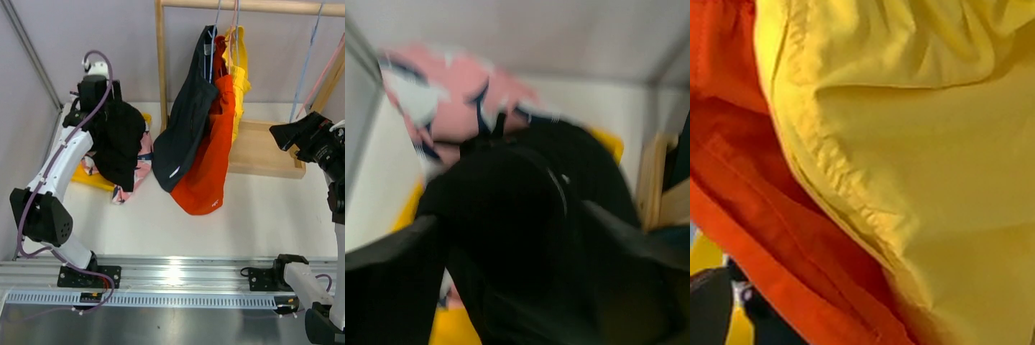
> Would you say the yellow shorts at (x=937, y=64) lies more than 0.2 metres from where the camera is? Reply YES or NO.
YES
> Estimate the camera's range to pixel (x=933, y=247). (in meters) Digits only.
0.305
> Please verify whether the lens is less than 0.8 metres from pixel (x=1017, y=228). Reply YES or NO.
YES
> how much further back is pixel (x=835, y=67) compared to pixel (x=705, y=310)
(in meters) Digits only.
0.123
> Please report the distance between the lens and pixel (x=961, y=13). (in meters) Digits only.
0.310
